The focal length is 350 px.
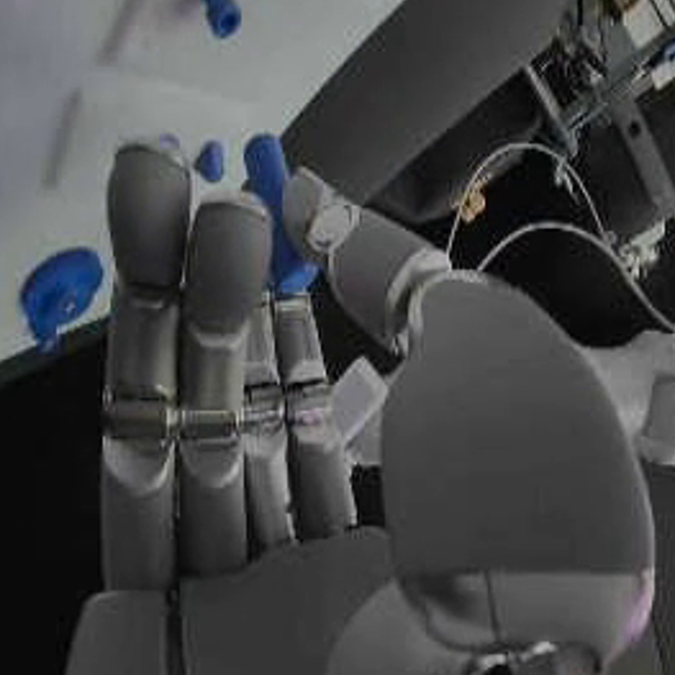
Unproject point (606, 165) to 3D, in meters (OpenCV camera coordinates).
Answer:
(0.863, -0.444, 0.847)

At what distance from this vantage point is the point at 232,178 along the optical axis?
0.864ft

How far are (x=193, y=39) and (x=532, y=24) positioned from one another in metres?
0.423

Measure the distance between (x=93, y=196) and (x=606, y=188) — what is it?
1.292m

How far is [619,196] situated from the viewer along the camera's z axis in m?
0.845

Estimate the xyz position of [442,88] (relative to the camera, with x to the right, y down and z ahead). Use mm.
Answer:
(130, -250, 376)

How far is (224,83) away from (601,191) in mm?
1225

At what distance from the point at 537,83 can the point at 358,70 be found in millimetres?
965

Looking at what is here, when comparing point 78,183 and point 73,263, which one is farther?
point 73,263

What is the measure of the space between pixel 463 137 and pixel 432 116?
2.964ft

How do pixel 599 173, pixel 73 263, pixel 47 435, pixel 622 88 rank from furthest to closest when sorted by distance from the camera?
1. pixel 599 173
2. pixel 622 88
3. pixel 47 435
4. pixel 73 263

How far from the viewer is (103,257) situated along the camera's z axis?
0.224m

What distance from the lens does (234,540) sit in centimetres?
8.4

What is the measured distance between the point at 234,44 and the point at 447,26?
0.700 ft

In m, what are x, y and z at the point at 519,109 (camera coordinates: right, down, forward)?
(0.665, -0.675, 1.051)

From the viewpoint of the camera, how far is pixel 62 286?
18.8cm

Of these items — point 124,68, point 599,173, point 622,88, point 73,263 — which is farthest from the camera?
point 599,173

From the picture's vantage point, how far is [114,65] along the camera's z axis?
0.111 metres

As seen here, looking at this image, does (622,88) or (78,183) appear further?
(622,88)

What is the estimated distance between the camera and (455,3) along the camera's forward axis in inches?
8.80

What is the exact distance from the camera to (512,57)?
39.7 cm

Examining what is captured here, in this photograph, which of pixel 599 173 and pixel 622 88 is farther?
pixel 599 173

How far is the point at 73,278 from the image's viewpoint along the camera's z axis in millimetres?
191
